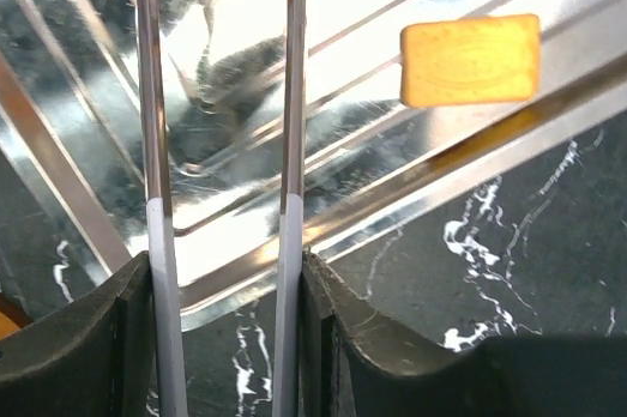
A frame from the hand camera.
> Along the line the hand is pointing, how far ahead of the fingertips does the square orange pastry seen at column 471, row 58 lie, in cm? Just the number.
10.2
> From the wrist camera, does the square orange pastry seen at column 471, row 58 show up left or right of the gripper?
right
